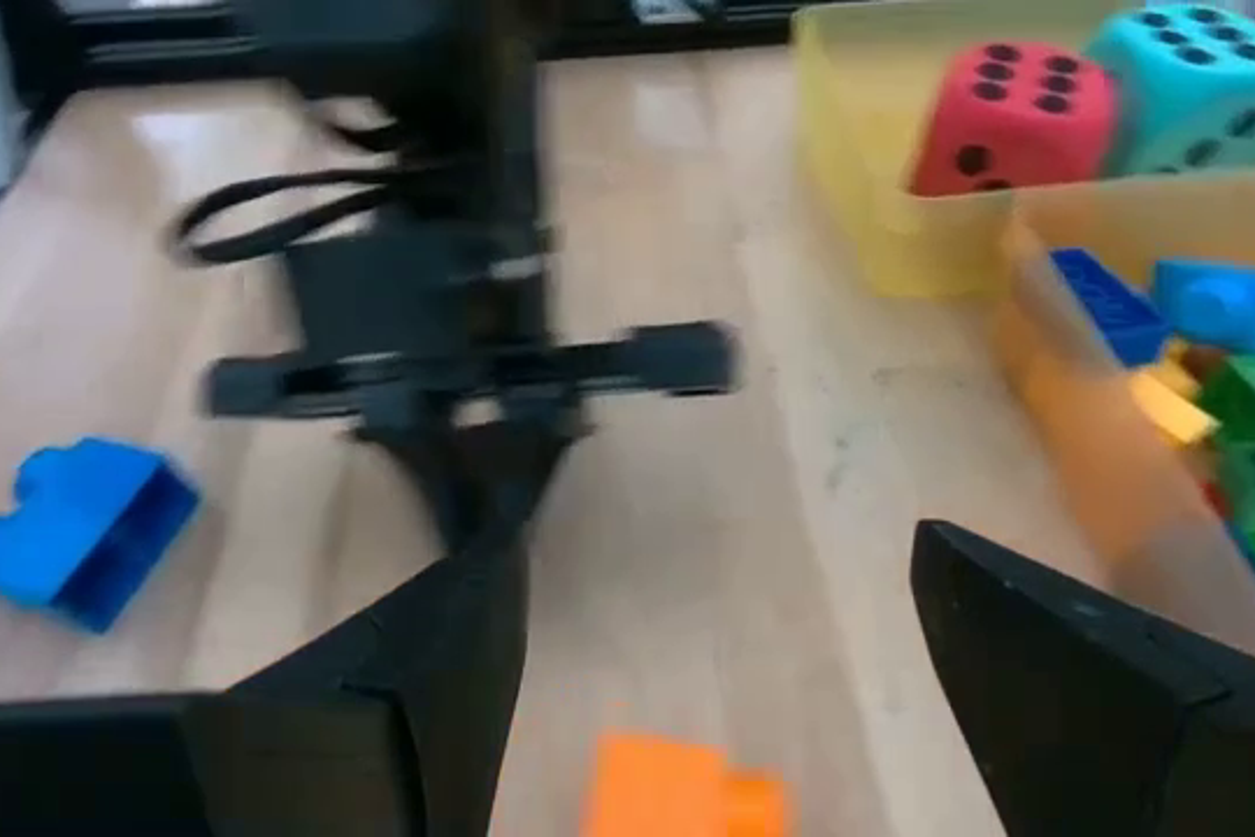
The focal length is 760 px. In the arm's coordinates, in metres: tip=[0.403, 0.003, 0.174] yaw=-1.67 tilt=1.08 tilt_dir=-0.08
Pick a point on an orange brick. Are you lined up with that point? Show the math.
Orange brick: pixel (689, 787)
Going straight down, the gripper lands at: (717, 817)
Gap right in the picture ≈ -0.008 m
Gap up in the picture ≈ 0.009 m
Picture right, in the arm's axes = (cos(yaw), sin(yaw)) = (cos(-1.67), sin(-1.67)) = (-0.099, -0.995)
Picture up, in the arm's axes = (-sin(yaw), cos(yaw)) = (0.995, -0.099)
Move = gap right · picture right + gap up · picture up = -0.008 · (-0.099, -0.995) + 0.009 · (0.995, -0.099) = (0.010, 0.007) m
New position = tip + move = (0.403, 0.003) + (0.010, 0.007) = (0.413, 0.010) m
Length of the move = √(0.010² + 0.007²) = 0.012 m
Lined up (within 0.02 m)? 0.012 < 0.02, so yes
